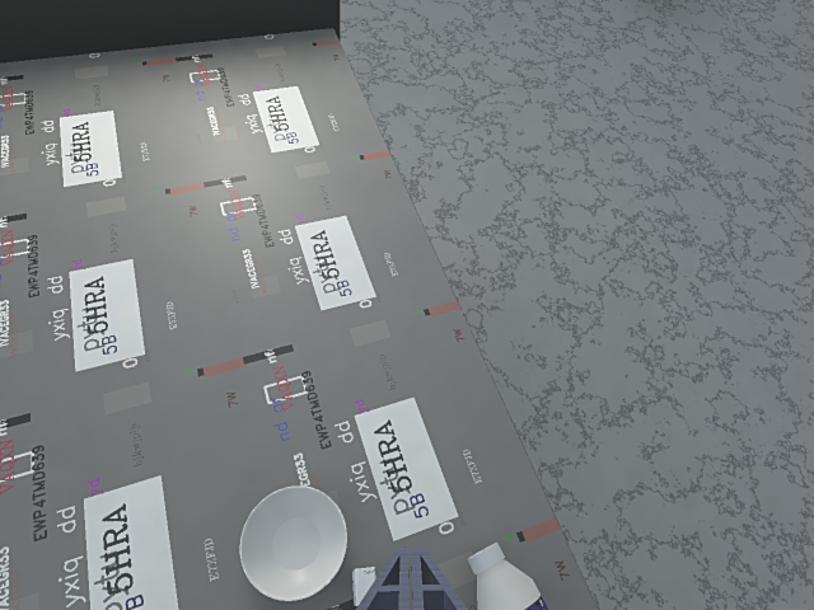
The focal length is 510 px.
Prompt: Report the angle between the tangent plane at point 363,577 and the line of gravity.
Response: 89 deg

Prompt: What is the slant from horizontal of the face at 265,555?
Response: 31 deg

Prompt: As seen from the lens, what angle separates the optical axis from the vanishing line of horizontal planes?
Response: 60 deg

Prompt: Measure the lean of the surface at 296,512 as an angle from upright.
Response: 62 deg

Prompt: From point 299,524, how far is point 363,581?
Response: 107 mm

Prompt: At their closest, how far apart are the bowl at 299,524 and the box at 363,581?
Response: 11 mm

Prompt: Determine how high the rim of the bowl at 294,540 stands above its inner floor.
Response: 28 mm

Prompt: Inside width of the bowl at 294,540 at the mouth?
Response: 86 mm

